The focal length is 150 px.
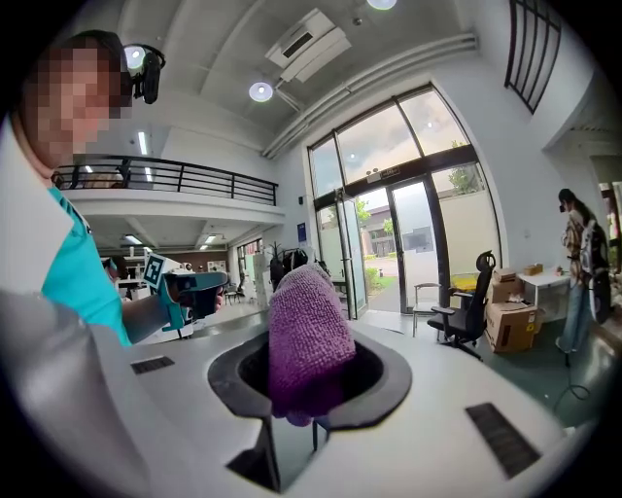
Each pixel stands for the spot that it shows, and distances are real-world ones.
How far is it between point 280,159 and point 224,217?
2.635 meters

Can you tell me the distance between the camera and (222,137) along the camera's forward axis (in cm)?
297.3

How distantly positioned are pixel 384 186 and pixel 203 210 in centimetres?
371.9

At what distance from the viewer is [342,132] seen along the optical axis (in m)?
3.178

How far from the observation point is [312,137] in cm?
344.7

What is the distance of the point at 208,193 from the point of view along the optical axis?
288.2 centimetres

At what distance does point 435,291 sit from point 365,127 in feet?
12.188

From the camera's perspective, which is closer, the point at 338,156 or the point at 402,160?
the point at 402,160

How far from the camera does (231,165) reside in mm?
3280

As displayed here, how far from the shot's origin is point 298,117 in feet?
9.641

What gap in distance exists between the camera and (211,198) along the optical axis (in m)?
2.696

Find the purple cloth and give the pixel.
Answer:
(307,340)

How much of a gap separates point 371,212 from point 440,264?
1621 millimetres

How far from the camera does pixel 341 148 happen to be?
10.551 feet

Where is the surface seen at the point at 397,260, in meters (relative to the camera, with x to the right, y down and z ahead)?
(1.535, 0.260, 2.444)

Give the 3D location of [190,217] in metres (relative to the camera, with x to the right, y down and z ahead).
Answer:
(-2.530, -0.589, 2.468)

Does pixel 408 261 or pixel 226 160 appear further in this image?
pixel 226 160
